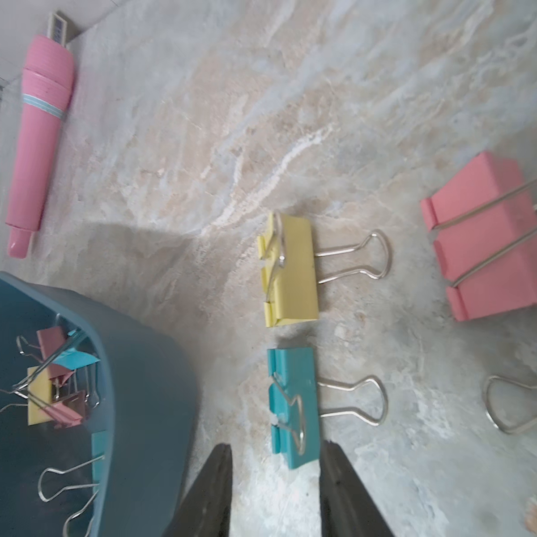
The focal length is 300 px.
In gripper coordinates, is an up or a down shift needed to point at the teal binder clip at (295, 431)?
down
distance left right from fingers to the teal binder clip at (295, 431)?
right by 0.9 cm
